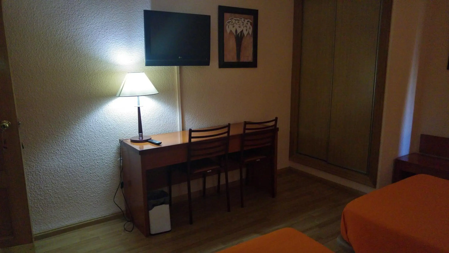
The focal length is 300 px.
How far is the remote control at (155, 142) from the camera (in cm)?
267.4
